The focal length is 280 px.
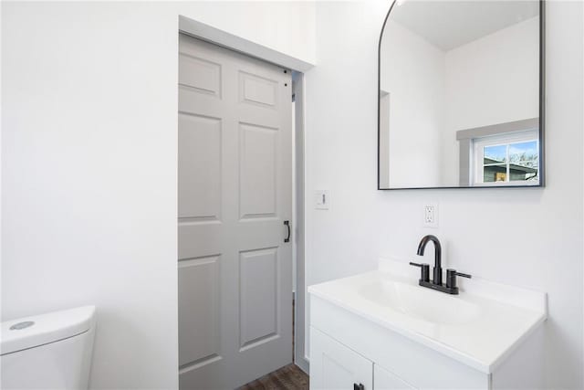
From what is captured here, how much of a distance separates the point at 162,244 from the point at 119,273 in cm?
19

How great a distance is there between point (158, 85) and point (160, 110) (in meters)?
0.11

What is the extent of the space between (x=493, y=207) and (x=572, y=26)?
59 centimetres

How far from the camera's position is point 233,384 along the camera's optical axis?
1.69m

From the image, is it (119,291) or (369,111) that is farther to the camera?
(369,111)

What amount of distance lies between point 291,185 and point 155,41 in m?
1.13

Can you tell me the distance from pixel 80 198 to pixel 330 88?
137 cm

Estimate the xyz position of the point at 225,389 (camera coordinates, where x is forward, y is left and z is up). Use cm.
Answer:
(166, 39, -115)

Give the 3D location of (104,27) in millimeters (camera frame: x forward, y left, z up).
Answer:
(1093, 731, 651)

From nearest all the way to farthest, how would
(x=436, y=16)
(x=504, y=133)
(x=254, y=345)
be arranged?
(x=504, y=133), (x=436, y=16), (x=254, y=345)

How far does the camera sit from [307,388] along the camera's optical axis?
1.71m

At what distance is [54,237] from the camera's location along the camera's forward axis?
1.00 metres

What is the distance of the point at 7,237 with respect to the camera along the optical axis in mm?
936

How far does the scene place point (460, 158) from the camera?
1.09 meters

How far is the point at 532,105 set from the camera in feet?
2.99

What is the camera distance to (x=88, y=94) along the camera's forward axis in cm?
106

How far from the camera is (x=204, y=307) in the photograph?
160cm

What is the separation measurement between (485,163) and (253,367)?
171cm

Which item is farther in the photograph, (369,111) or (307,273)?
(307,273)

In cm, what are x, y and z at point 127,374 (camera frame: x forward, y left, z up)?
(113, 66, -72)

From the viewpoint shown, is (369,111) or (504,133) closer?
(504,133)

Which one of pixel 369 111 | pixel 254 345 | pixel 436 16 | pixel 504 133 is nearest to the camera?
pixel 504 133

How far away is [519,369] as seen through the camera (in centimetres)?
76
